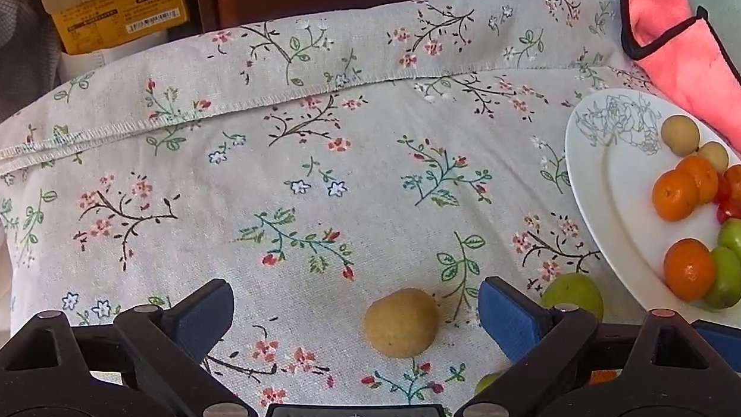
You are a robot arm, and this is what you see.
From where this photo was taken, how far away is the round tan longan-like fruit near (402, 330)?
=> The camera is 15.9 centimeters from the round tan longan-like fruit near (402, 330).
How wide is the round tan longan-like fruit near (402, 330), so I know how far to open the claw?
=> Somewhere near 3.0 centimeters.
